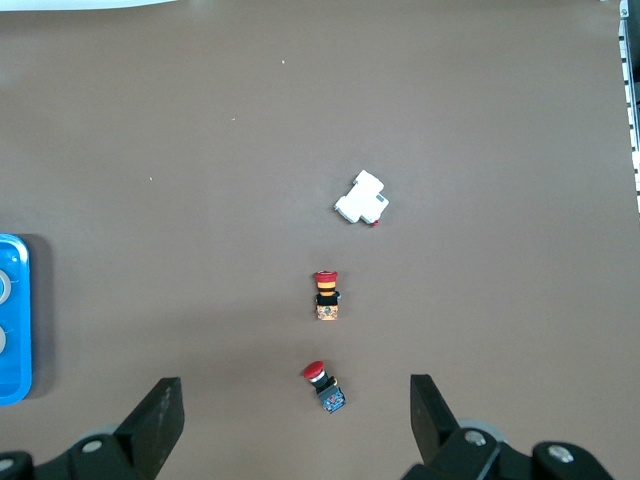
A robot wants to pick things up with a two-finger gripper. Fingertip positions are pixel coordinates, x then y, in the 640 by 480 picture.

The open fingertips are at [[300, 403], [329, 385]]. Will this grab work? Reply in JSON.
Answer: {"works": false, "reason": "finger_hits_object"}

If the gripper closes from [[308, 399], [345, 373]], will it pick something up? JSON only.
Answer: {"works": true}

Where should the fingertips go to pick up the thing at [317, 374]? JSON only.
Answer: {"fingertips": [[310, 392], [339, 374]]}

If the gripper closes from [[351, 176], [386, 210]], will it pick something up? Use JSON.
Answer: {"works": true}

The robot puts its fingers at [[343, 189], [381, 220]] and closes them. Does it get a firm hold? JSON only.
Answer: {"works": true}

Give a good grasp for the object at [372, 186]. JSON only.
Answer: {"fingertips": [[348, 178], [375, 224]]}

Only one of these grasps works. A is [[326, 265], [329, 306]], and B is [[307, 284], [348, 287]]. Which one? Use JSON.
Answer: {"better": "B", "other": "finger_hits_object"}

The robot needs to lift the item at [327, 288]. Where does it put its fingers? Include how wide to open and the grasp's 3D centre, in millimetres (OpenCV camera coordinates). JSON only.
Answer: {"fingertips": [[310, 295], [347, 293]], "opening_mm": 61, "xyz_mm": [11, 88, 644]}

